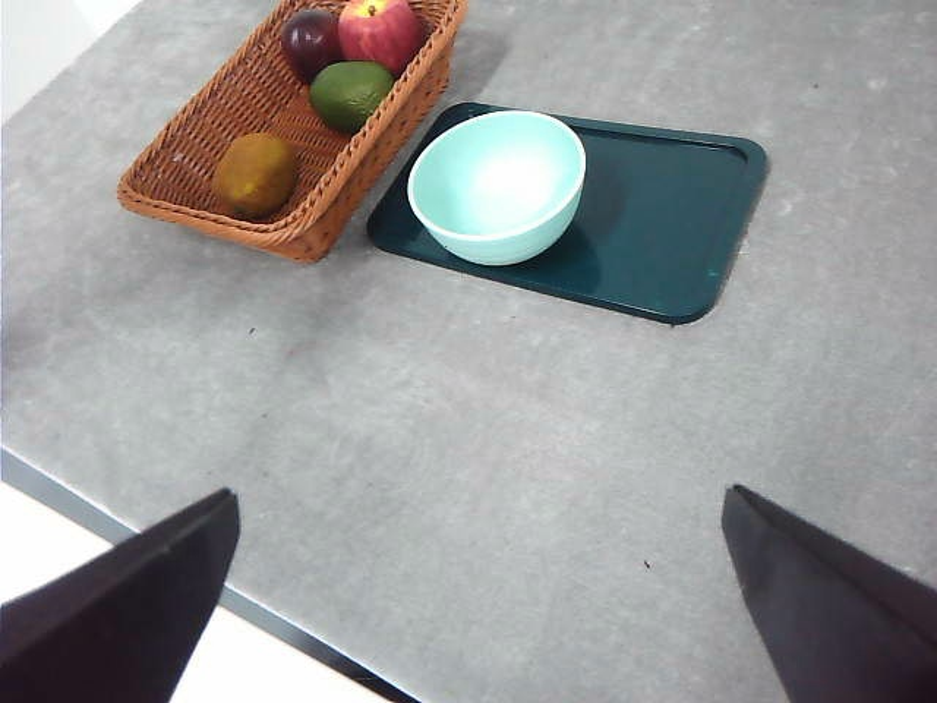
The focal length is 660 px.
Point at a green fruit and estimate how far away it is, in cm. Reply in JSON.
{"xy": [350, 95], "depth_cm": 52.5}
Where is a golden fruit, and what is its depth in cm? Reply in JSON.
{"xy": [256, 173], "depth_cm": 50.3}
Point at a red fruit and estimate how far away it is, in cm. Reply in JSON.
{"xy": [379, 31], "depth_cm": 53.6}
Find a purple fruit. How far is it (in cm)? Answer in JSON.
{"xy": [311, 40], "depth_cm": 56.2}
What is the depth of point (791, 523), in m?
0.104
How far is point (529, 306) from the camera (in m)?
0.448
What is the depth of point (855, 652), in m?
0.086
